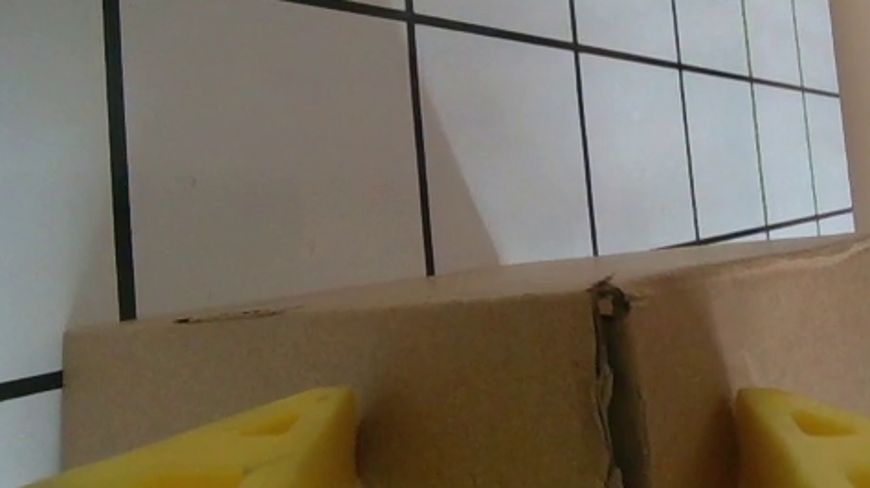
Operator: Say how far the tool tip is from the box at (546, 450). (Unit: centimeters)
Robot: 1.7 cm
